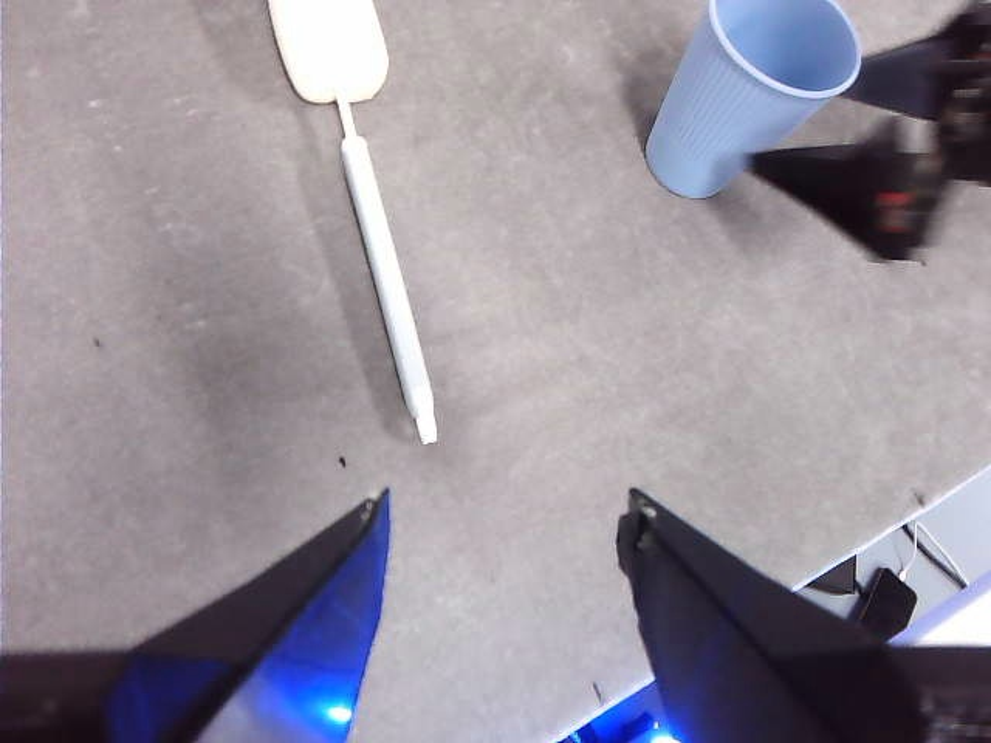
Split the photo with one vertical cut so the handle near [394, 301] and the cup near [706, 138] land in different parts: is the cup near [706, 138] in the left or right part?
Answer: right
Sorting the cup near [706, 138] and the handle near [394, 301] by pixel row counted from the top, largest first, which ends up first in the list: the cup near [706, 138] or the handle near [394, 301]?
Answer: the handle
If detections are sorted by top-left-origin y in descending order, which comes first, the cup near [706, 138] or the handle near [394, 301]?
Answer: the handle
If this photo were printed on thin paper and viewed from the front, which side would the cup near [706, 138] be on, left or right?
Answer: right
